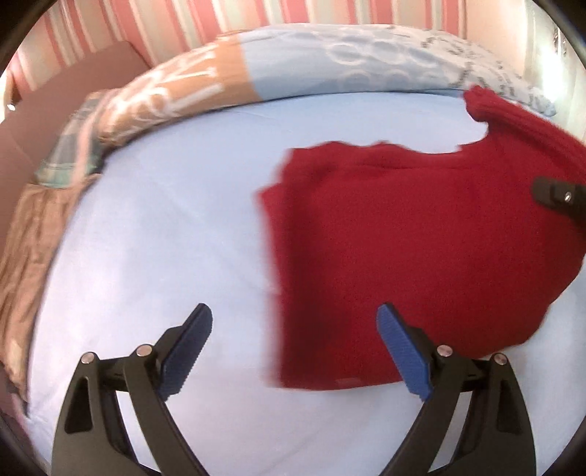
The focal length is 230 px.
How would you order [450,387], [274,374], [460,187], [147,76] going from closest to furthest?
1. [450,387]
2. [274,374]
3. [460,187]
4. [147,76]

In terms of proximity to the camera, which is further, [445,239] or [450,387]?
[445,239]

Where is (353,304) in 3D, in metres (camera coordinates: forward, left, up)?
(0.174, -0.049, -0.052)

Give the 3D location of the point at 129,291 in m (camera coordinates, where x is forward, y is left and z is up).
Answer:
(0.233, 0.213, -0.066)

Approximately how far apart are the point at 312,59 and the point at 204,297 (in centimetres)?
51.2

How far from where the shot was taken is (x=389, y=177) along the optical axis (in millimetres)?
236

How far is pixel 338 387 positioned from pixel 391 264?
4.40 inches

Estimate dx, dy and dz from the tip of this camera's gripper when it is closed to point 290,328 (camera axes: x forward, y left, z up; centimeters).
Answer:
(4.0, 0.2, -3.5)

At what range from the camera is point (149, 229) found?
28.9cm

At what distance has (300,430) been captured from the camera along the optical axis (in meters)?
0.131

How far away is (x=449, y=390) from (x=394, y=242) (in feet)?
0.523

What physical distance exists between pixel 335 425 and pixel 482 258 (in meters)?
0.202

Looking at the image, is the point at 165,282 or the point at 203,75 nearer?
the point at 165,282

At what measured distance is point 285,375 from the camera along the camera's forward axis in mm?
150

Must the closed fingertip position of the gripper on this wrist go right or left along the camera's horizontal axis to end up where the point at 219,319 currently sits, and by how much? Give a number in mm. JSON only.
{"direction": "left", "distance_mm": 69}

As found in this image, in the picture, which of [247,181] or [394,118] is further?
[394,118]

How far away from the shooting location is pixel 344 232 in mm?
209

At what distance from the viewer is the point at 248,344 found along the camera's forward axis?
0.594 feet

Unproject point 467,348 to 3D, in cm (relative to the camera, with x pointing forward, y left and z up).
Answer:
(12.8, -14.3, -8.9)

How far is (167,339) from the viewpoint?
7.7 centimetres

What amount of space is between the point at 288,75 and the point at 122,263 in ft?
1.610

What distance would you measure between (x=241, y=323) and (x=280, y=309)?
43 millimetres

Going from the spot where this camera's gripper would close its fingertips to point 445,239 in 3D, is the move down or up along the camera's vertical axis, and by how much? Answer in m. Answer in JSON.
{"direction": "up", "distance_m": 0.036}

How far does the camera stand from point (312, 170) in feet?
0.830

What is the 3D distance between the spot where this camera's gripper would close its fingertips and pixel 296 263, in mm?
68

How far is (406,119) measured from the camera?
0.340 meters

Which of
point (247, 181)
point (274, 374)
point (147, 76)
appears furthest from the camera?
point (147, 76)
